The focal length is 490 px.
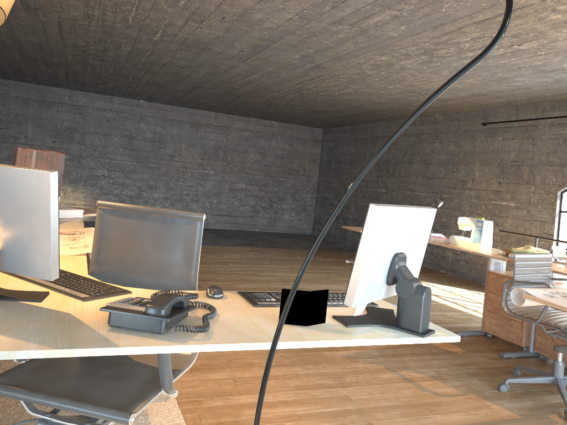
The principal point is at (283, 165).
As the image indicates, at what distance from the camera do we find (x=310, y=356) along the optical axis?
10.9 ft

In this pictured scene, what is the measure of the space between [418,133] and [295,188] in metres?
3.94

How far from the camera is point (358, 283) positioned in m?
1.42

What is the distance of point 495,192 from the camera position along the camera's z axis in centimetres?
685

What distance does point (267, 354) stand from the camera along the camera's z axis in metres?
3.25

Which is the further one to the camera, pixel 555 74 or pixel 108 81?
pixel 108 81

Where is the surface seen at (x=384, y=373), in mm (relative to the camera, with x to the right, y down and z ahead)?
(648, 1339, 3132)

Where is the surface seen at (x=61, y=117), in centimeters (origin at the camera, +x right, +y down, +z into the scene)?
(-442, -96, 972)

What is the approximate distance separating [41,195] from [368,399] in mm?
2173

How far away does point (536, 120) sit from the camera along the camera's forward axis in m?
6.37

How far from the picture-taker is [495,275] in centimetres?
417

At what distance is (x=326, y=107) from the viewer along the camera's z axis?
28.2ft

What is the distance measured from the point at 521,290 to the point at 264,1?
2658mm

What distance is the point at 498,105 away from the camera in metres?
6.80

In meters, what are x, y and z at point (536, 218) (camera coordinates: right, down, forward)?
(3.21, 0.68, 6.20)

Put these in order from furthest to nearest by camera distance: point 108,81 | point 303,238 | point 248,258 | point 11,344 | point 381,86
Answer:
point 303,238 → point 108,81 → point 248,258 → point 381,86 → point 11,344

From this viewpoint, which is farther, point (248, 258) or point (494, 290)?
point (248, 258)

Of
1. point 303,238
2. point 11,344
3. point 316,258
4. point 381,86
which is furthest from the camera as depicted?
point 303,238

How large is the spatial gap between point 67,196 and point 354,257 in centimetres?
579

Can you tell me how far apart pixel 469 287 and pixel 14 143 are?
8.44 metres

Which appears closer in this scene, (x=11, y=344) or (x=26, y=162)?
(x=11, y=344)

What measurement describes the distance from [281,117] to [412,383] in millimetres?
8016

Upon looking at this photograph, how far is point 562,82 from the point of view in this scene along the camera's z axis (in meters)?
5.20
